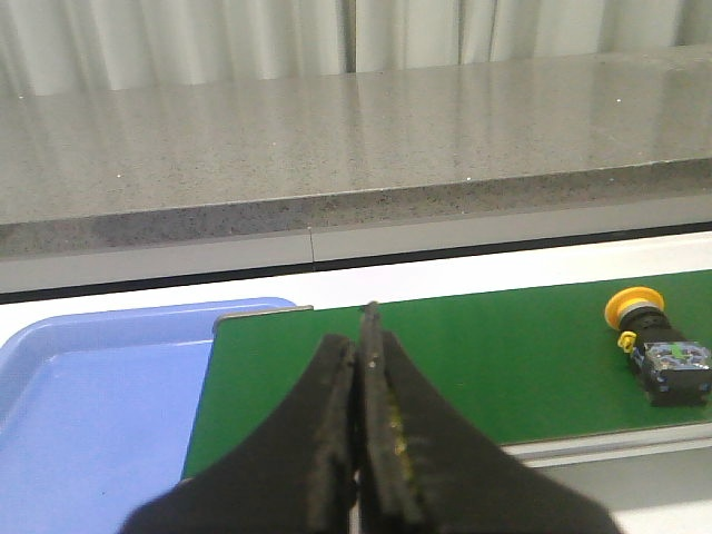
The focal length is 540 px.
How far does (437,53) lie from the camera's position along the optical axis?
3.666 feet

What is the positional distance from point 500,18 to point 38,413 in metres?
1.03

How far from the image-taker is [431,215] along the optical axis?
602 mm

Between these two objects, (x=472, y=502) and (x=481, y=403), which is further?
(x=481, y=403)

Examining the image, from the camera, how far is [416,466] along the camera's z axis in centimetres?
6.8

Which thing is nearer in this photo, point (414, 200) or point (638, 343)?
point (638, 343)

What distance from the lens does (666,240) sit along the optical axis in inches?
24.23

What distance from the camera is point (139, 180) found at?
64.4cm

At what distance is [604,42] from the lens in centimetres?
116.2

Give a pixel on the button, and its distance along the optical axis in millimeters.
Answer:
[659, 350], 333 millimeters

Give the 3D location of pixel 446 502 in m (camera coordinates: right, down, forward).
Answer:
(0.010, 0.029, 0.061)

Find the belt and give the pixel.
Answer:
(478, 356)

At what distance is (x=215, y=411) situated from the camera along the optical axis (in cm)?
34.8

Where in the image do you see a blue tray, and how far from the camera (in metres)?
[90, 402], 0.450 metres

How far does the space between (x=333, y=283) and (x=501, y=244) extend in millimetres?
199

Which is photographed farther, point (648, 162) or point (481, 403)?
point (648, 162)

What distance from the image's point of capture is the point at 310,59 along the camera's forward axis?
1107 mm

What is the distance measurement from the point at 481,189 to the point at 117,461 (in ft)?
1.39

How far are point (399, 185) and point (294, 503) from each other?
538 mm

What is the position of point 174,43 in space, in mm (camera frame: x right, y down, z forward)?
(-356, -386, 1070)
